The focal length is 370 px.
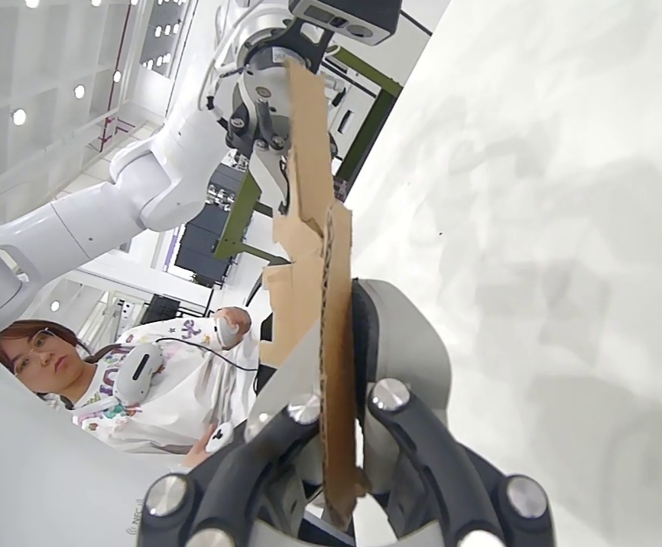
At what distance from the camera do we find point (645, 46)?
0.220 metres

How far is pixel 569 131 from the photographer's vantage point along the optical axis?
262 mm

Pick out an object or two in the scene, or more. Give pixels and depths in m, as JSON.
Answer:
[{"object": "carton", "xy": [332, 314], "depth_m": 0.102}]

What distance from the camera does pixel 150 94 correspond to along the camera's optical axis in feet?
19.726

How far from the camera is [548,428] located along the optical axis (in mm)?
201

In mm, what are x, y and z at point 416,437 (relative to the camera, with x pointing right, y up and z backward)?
(17, -33, -70)

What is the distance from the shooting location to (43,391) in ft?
2.808

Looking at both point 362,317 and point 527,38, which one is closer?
point 362,317

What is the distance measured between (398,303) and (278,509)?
0.198ft

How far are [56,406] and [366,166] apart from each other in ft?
2.980

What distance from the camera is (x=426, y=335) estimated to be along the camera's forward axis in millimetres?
94

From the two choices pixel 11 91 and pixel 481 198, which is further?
pixel 11 91

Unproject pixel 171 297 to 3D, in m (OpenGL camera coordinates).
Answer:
(-2.198, -0.310, -5.161)

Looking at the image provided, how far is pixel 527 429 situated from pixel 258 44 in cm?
35.5

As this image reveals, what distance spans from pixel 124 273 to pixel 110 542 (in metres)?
5.293

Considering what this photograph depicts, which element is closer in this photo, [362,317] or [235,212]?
[362,317]

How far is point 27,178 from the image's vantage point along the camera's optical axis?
5.037 m

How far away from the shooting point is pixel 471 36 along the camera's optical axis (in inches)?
17.82
